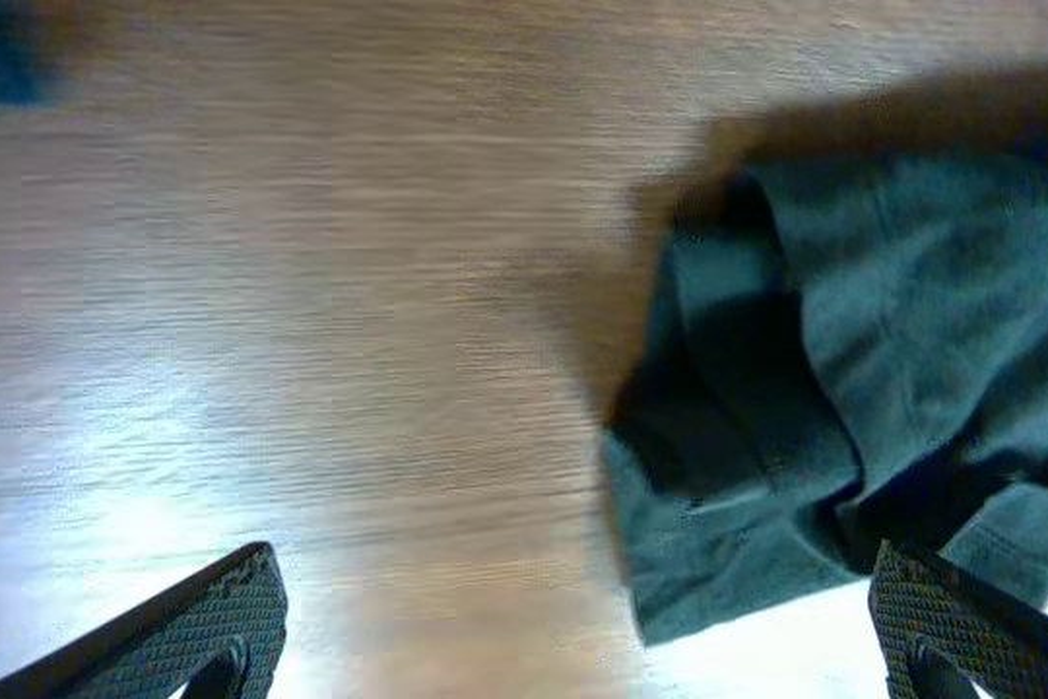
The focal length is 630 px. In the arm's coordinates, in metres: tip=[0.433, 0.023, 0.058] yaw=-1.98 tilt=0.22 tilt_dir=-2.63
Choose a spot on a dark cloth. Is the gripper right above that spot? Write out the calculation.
Dark cloth: at (915, 381)
Where the gripper would land: (530, 339)
Offset right in the image ≈ 0.084 m
Offset up in the image ≈ -0.003 m
Image right, in the arm's axes = (cos(yaw), sin(yaw)) = (cos(-1.98), sin(-1.98)) = (-0.398, -0.917)
Image up, in the arm's axes = (-sin(yaw), cos(yaw)) = (0.917, -0.398)
Move = offset right × image right + offset up × image up = 0.084 × (-0.398, -0.917) + (-0.003) × (0.917, -0.398) = (-0.036, -0.076) m
New position = tip + move = (0.433, 0.023) + (-0.036, -0.076) = (0.397, -0.053) m
Distance to move = √((-0.036)² + (-0.076)²) = 0.084 m
Lined up (within 0.02 m)? 0.084 ≥ 0.02, so no
